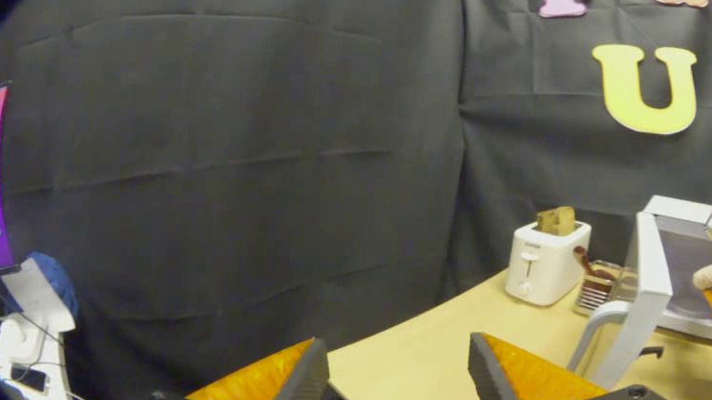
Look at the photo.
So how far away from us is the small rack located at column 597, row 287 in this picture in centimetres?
45.5
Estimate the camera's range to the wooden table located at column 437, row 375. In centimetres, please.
37.7
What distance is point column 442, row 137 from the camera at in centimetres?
97.9
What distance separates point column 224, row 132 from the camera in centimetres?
65.3
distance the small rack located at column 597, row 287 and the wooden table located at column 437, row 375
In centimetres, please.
38.8
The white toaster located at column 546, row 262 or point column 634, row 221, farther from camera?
point column 634, row 221
